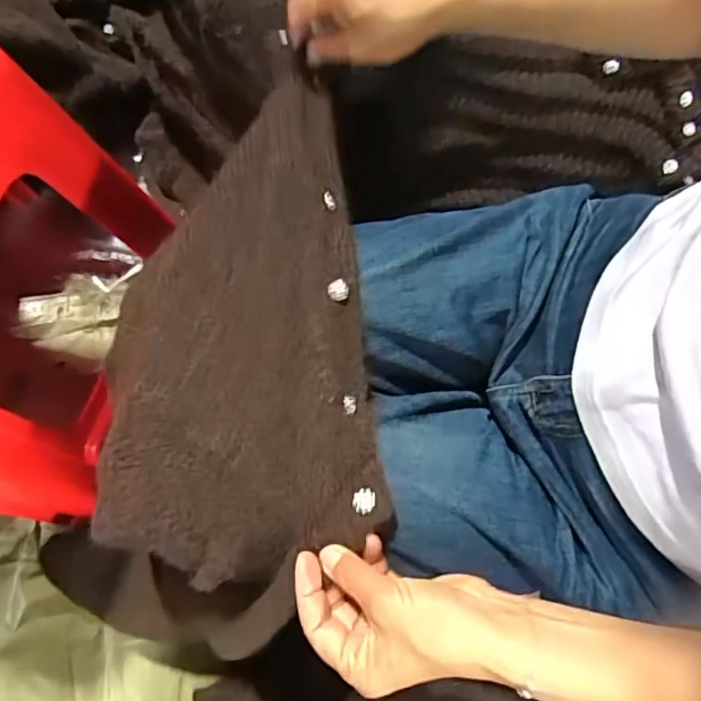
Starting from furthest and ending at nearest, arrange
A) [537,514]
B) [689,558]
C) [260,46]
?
[260,46], [537,514], [689,558]

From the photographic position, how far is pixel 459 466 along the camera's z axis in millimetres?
420

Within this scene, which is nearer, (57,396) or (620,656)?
(620,656)

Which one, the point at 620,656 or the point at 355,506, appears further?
the point at 355,506

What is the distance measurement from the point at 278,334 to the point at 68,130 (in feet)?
0.854

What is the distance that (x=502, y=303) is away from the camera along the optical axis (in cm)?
44.7

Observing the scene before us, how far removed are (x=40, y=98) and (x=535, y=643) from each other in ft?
1.680

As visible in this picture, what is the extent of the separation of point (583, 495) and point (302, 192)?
0.301 meters

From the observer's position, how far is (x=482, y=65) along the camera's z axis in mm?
627

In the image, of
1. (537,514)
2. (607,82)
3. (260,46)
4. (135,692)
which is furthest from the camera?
(135,692)

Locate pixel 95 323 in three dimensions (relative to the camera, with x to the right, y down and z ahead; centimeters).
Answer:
(-34.8, -3.7, 80.6)

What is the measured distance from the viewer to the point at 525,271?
0.450 m

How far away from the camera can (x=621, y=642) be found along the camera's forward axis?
32.5cm

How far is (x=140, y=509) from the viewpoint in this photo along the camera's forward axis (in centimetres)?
40.9

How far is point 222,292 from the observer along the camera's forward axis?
42.7 cm

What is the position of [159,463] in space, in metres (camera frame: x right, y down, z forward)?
(-0.127, 0.075, 0.395)

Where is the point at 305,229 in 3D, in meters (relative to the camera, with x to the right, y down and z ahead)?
(-0.034, -0.091, 0.445)

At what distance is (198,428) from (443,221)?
254 millimetres

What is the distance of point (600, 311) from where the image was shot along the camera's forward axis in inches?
15.11

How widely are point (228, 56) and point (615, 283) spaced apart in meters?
0.438

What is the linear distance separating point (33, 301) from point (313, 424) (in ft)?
2.034

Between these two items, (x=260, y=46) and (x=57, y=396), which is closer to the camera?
(x=260, y=46)

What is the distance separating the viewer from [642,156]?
65.6cm
